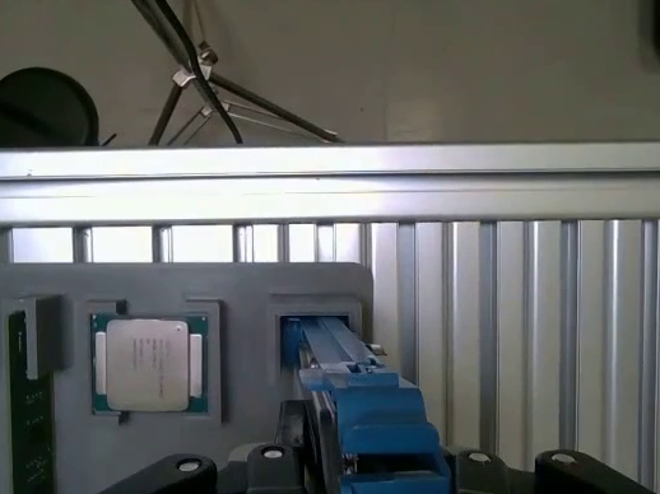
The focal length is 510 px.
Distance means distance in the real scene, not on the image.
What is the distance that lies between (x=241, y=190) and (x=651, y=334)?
0.216 metres

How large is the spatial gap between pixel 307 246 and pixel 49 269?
12.3 cm

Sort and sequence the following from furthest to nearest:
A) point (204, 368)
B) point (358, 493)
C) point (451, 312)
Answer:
point (451, 312)
point (204, 368)
point (358, 493)

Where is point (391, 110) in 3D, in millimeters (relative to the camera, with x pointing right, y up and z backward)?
(126, 281, -1060)

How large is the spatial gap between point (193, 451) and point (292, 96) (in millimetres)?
907

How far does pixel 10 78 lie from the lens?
0.964 metres

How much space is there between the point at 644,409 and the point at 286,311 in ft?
0.613

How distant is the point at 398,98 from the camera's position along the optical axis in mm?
1062

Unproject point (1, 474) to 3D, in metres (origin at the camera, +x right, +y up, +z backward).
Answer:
(-0.157, -0.109, -0.226)

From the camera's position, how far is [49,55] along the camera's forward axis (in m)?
1.006

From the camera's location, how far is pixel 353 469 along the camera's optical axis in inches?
3.81

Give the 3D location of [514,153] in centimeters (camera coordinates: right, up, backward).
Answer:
(9.0, 4.6, -25.4)

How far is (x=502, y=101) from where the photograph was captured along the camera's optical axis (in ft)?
3.547

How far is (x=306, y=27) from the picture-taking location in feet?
3.445

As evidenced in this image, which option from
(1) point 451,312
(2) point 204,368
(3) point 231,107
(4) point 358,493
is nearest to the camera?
(4) point 358,493

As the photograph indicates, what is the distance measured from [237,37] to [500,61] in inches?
21.51

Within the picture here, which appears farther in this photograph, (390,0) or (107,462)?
(390,0)

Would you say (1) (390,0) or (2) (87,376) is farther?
(1) (390,0)

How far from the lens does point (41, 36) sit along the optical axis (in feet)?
3.297

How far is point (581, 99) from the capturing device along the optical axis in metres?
1.095

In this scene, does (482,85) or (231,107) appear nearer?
(231,107)

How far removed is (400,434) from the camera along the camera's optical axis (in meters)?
0.100

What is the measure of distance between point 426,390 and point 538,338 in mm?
62
